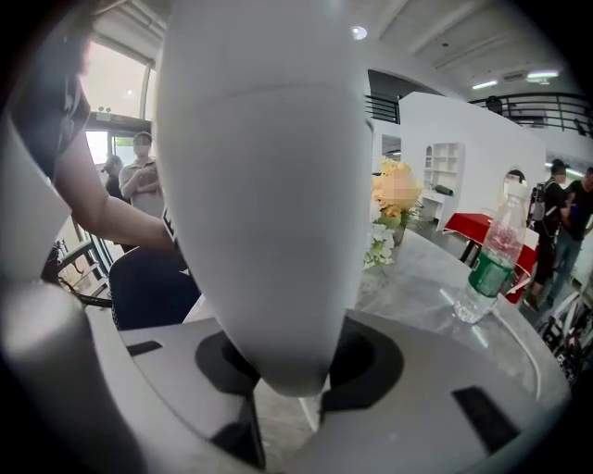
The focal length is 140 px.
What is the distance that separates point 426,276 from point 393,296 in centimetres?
12.2

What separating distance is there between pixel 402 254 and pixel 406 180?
21.7cm

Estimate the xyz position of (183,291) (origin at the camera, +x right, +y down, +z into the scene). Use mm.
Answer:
(-387, 187, 375)

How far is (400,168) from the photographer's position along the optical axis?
23.8cm

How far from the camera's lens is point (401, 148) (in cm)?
311.6

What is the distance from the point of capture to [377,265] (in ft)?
1.025

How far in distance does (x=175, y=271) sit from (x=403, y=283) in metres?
0.634

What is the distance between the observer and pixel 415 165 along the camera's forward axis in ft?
8.963

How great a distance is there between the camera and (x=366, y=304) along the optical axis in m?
0.214

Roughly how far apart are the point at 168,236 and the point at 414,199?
67.7 cm

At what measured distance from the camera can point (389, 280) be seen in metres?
0.259

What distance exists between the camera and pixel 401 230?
1.223ft

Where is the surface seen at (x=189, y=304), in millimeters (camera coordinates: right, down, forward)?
(-379, 237, 384)

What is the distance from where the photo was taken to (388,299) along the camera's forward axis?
21.5 cm

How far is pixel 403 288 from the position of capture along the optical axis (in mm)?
232

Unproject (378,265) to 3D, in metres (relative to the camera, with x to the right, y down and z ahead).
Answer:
(0.195, 0.072, 0.312)
